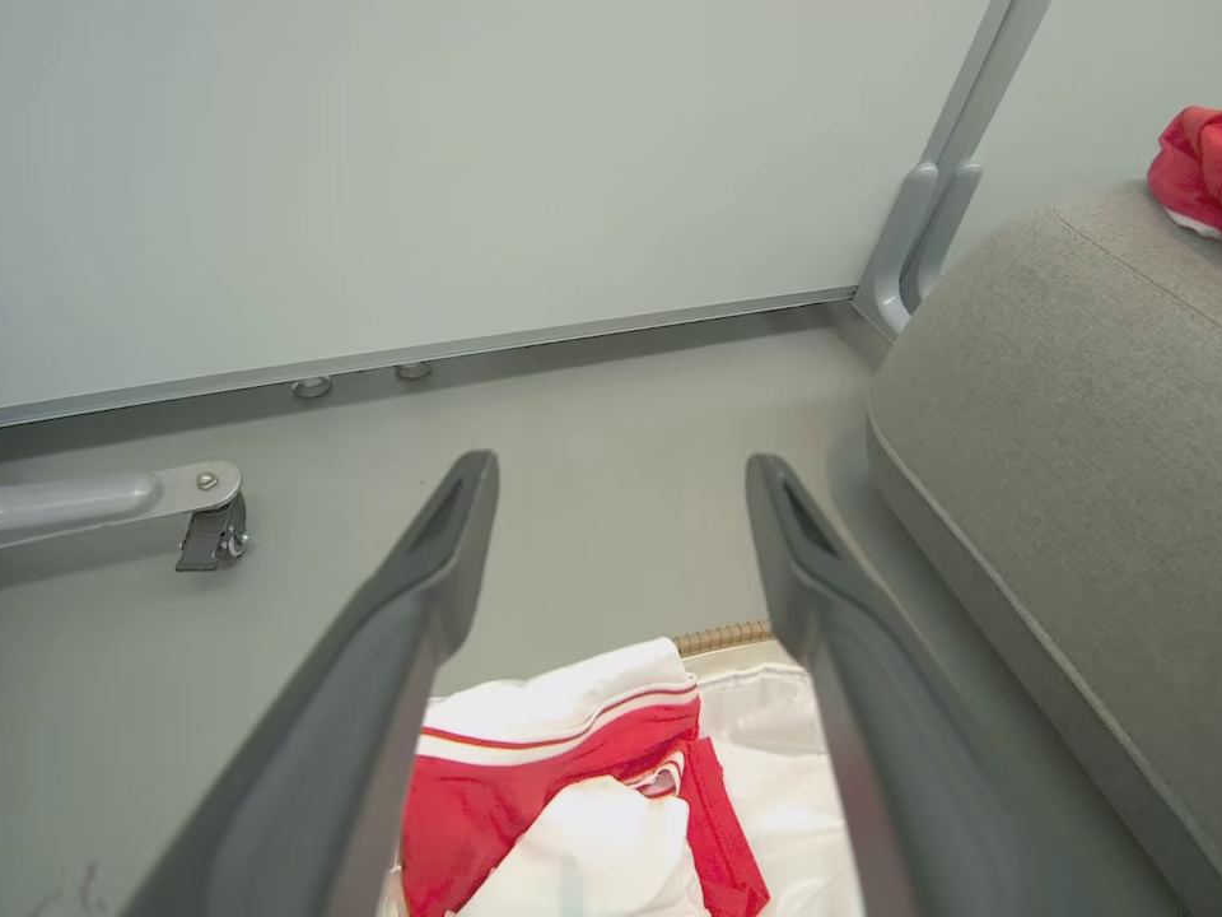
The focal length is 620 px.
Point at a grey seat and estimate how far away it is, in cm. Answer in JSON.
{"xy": [1143, 399], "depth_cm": 34.4}
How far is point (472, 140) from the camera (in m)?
0.485
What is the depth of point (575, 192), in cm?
54.9
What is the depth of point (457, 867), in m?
0.281
